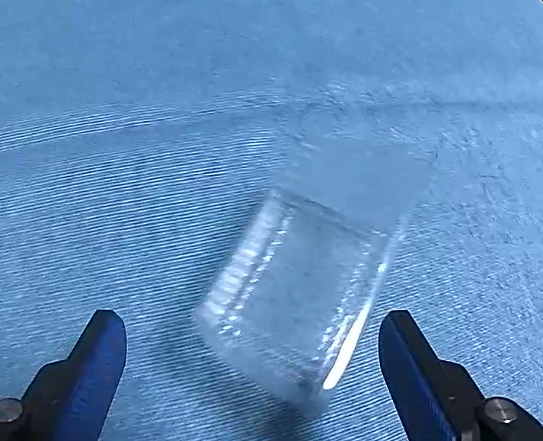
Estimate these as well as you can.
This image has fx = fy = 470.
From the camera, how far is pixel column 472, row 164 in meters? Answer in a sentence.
Relative to the camera, pixel column 472, row 164 sits at a depth of 0.204 m.

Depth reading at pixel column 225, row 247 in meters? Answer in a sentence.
Pixel column 225, row 247 has a depth from the camera of 0.167 m.

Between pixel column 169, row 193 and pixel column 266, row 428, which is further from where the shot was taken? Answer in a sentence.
Comparing pixel column 266, row 428 with pixel column 169, row 193, the object at greater depth is pixel column 169, row 193.

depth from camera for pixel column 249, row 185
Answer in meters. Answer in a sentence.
Looking through the camera, pixel column 249, row 185 is about 0.179 m away.

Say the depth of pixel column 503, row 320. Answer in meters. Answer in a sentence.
Looking through the camera, pixel column 503, row 320 is about 0.175 m away.

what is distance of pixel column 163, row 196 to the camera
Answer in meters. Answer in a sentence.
Looking through the camera, pixel column 163, row 196 is about 0.170 m away.

